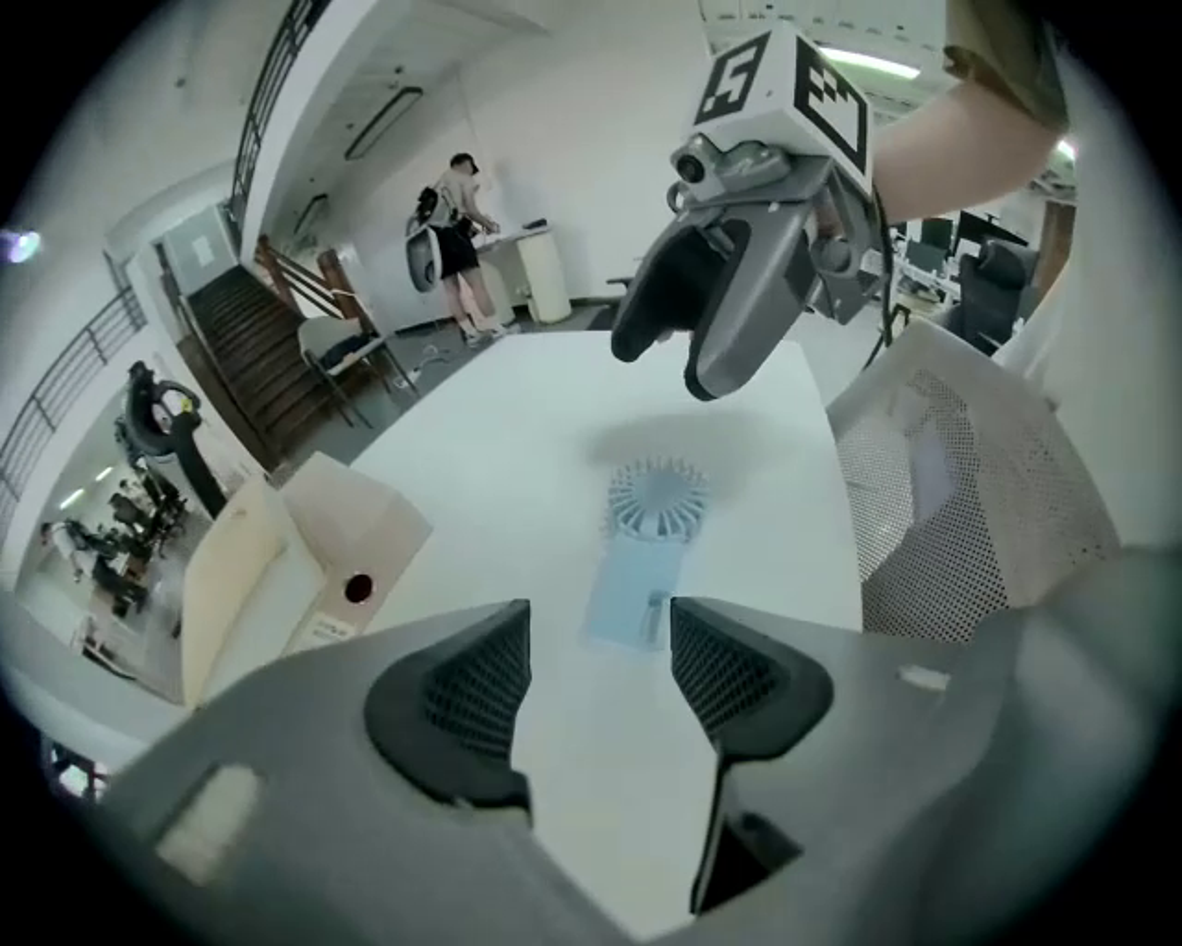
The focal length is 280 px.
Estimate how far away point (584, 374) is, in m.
0.39
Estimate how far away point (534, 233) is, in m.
1.68
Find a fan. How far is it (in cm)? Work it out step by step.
Position in the image: (641, 545)
Edge pixels: (606, 544), (682, 559)
Span in pixels = √((682 − 606)² + (559 − 544)²) = 77 px
Real span ≈ 5.4 cm
Distance = focal length × real span ÷ span in pixels = 280 × 5.4 ÷ 77 = 19.6 cm
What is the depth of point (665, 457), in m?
0.25
